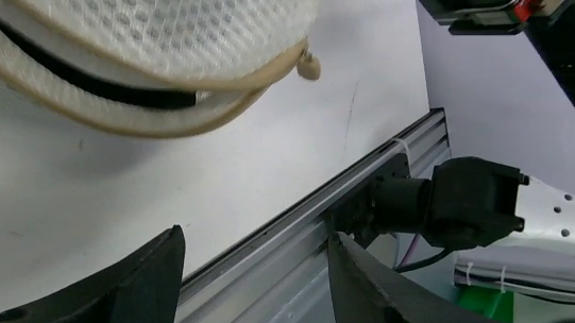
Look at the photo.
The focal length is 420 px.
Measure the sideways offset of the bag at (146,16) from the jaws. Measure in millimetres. That's 28 mm left.
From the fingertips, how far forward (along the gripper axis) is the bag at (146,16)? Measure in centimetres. 2.4 cm in the pointing direction.
